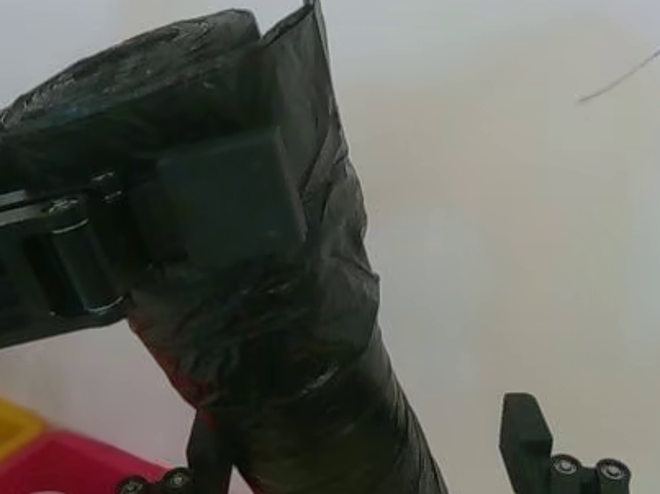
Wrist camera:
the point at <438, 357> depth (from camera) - 32.1 centimetres
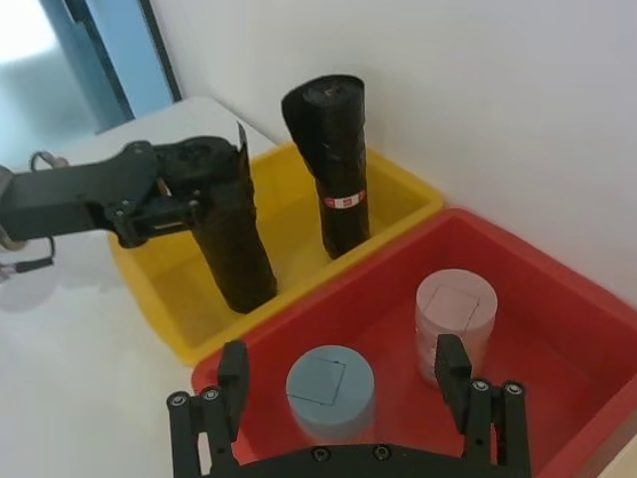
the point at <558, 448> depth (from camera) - 27.6 centimetres
